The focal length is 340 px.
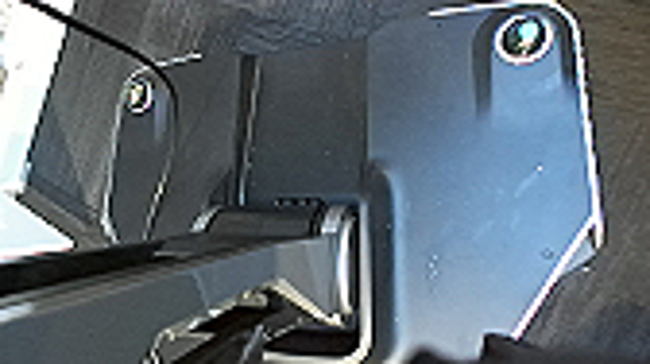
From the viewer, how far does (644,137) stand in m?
0.530

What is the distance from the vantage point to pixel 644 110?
53.1 cm
